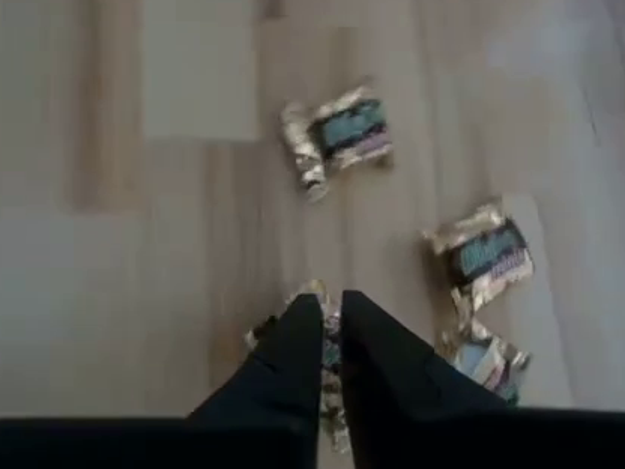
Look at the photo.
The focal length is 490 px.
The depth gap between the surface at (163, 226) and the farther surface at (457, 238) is 3 cm.
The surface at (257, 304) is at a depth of 16 cm.
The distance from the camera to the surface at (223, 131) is 17 cm.
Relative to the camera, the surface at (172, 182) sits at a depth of 16 cm.
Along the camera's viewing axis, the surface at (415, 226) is 19 cm out.
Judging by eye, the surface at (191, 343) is 15 cm from the camera.
